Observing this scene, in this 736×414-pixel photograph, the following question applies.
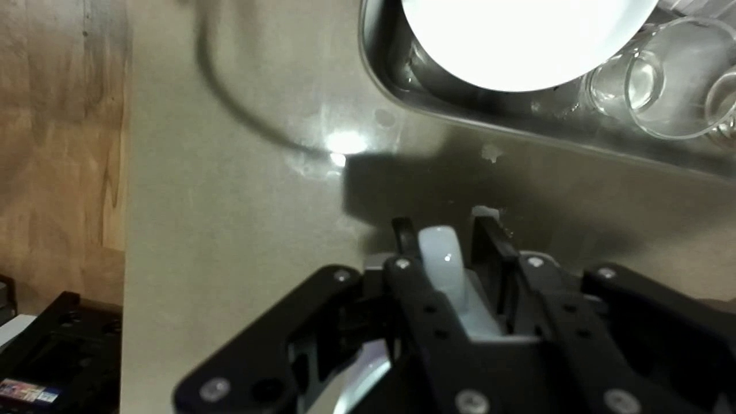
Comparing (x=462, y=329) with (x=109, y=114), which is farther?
(x=109, y=114)

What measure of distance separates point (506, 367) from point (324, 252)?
0.13 meters

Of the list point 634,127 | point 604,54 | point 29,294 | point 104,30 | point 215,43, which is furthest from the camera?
point 29,294

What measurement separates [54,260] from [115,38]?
2.313 feet

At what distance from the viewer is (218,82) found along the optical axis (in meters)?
0.18

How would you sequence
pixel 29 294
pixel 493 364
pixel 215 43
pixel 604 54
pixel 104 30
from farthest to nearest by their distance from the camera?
pixel 29 294 → pixel 104 30 → pixel 604 54 → pixel 215 43 → pixel 493 364

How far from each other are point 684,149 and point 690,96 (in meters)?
0.05

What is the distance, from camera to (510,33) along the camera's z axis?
272mm

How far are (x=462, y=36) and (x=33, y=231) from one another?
1475 millimetres

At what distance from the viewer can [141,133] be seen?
0.19m

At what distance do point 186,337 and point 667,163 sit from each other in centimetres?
24.5

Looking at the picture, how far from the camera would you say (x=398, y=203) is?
193 millimetres

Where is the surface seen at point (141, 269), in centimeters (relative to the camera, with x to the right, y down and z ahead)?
(-11.7, 3.1, 21.5)

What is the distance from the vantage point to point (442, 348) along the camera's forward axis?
83 mm

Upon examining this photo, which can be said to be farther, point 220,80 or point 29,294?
point 29,294

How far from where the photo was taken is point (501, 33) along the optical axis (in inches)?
10.74

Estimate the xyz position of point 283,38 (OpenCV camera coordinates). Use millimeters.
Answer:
(-36, -71, 176)

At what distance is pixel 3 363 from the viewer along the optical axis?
1.09m

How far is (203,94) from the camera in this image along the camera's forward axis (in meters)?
0.18

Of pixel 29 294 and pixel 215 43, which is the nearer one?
pixel 215 43

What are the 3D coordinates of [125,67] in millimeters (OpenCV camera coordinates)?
(-643, -369, 1107)

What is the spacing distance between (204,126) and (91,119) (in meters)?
1.20

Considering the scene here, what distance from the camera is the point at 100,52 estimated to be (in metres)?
1.10
